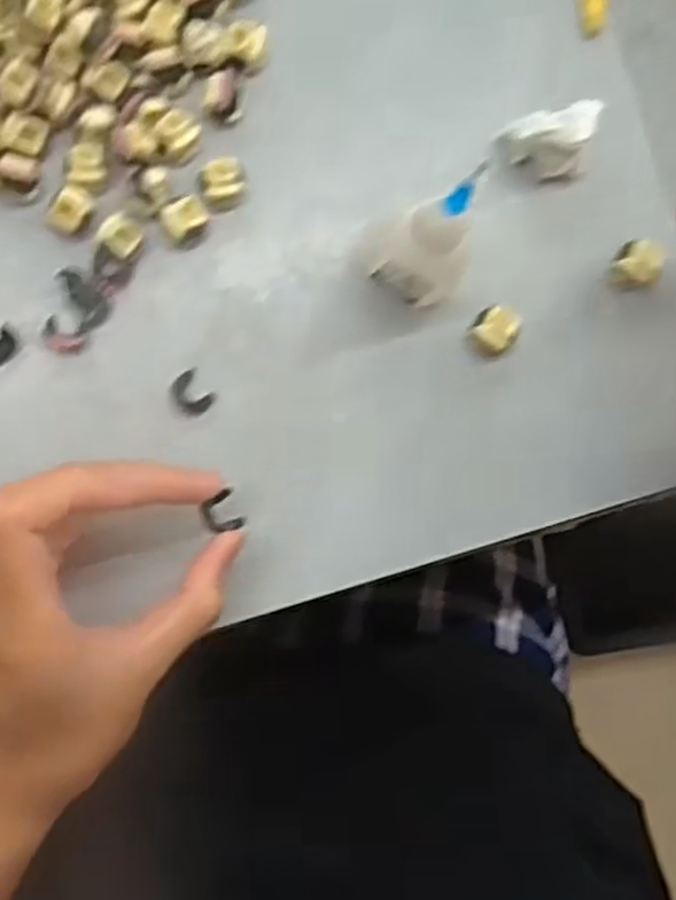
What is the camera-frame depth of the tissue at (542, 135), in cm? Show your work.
Opposite edges: (494, 141), (603, 112)
Actual span across the view ≈ 4.2 cm
Span in pixels = √((603 − 494)² + (141 − 112)²) = 113 px
Focal length ≈ 860 px
Depth = focal length × actual span ÷ span in pixels = 860 × 4.2 ÷ 113 = 32.0 cm
